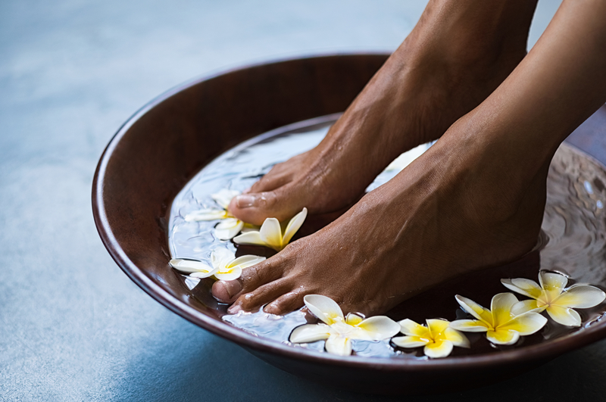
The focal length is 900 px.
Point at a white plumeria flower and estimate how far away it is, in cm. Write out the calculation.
Position in the image: (341, 326)
Endpoints: (295, 328), (398, 331)
Apparent size = sqrt((398 - 295)^2 + (331 - 328)^2) = 103 px
Physical size ≈ 6.4 cm
Distance from the camera = focal length * physical size / apparent size = 900 * 6.4 / 103 = 55.9 cm
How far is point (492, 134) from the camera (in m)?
0.570
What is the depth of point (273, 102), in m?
0.829
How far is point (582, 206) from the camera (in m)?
0.686
